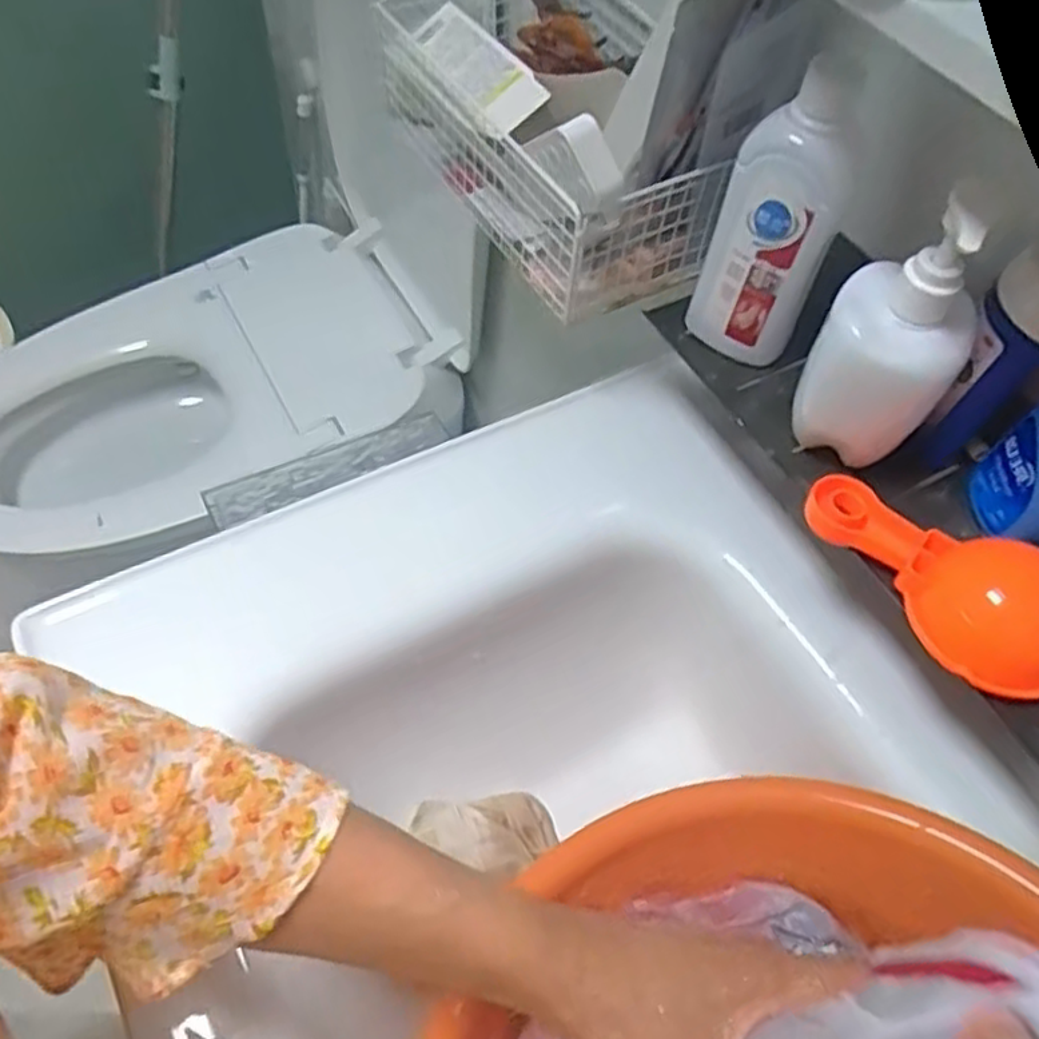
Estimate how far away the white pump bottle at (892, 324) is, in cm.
39.8
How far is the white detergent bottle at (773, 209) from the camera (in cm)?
43.3
